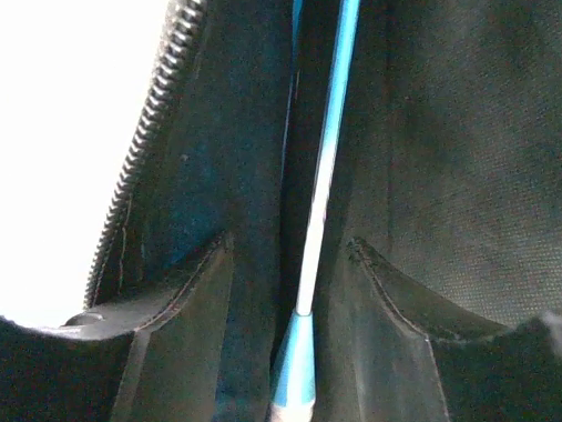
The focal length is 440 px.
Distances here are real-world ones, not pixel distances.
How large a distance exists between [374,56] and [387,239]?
0.242ft

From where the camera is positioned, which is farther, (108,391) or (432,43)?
(432,43)

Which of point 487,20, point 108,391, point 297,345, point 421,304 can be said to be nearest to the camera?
point 108,391

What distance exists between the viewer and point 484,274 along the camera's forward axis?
0.154 metres

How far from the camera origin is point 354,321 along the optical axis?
127mm

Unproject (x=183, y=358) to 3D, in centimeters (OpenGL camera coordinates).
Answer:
(-2.0, -3.0, -9.0)

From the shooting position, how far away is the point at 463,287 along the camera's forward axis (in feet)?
0.525

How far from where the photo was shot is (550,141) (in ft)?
0.442

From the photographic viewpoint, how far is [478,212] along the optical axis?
153mm

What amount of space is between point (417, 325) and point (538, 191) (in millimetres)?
91

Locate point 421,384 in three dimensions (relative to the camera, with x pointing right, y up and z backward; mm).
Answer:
(20, -25, -63)

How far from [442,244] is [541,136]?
0.052m

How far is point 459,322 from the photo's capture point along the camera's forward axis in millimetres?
75

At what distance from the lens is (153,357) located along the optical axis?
0.071m

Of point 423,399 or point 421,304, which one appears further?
point 421,304

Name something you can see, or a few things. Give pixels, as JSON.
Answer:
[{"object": "racket shaft", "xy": [320, 203]}]

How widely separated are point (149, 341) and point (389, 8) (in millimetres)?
148

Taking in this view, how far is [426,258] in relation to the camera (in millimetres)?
170
